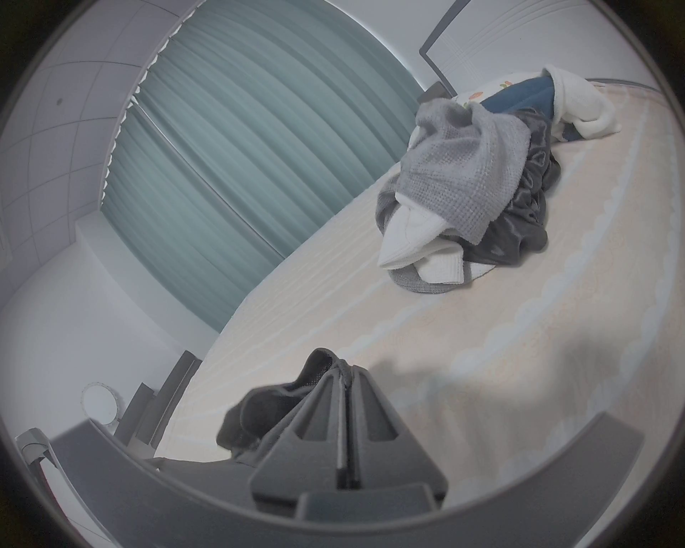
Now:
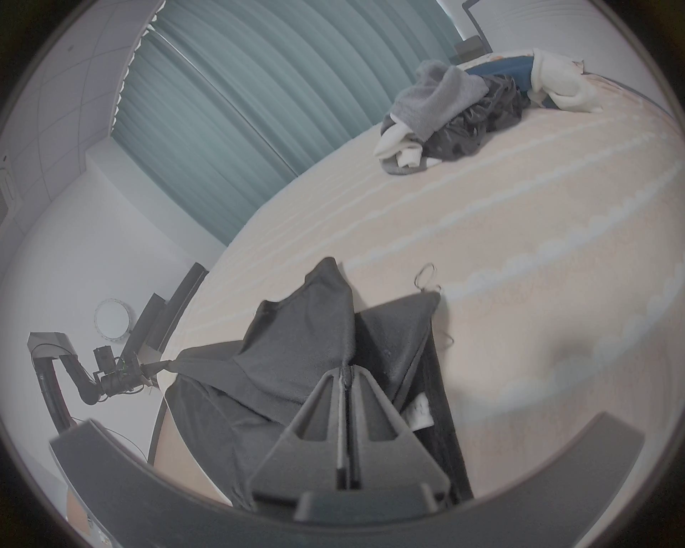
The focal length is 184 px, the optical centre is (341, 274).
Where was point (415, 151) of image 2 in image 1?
[453, 258]
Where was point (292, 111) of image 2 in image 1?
[272, 193]
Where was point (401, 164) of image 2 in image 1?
[430, 279]
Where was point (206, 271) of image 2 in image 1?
[197, 360]
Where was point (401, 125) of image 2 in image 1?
[428, 216]
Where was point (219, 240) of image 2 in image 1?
[211, 327]
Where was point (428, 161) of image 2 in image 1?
[473, 269]
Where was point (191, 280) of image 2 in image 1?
[182, 369]
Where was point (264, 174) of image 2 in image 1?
[251, 259]
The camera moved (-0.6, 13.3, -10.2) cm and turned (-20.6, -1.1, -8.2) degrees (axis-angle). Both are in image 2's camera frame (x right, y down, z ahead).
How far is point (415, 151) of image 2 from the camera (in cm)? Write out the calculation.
In image 1: (453, 258)
Lens distortion: too large to triangulate
Estimated depth ≈ 23.0 cm
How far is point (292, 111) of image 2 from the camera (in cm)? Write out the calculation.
In image 1: (272, 193)
Lens distortion: too large to triangulate
Estimated depth ≈ 111.1 cm
